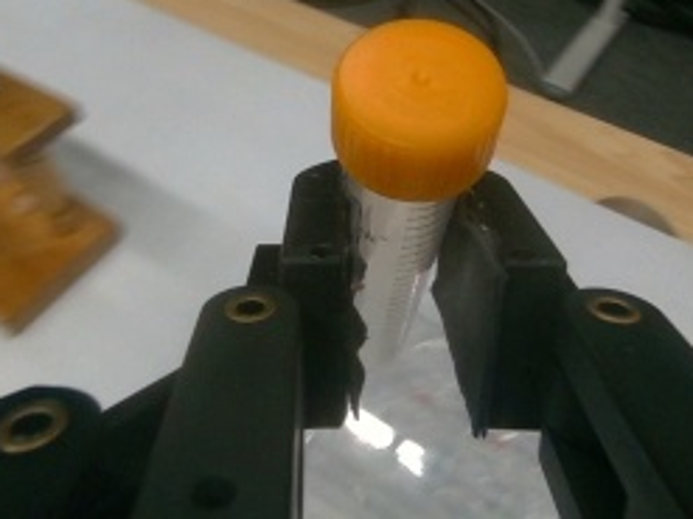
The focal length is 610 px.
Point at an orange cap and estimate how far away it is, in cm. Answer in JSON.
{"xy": [422, 77], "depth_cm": 7.2}
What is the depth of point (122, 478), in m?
0.060
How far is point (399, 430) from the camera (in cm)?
23.7
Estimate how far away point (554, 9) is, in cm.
165.8
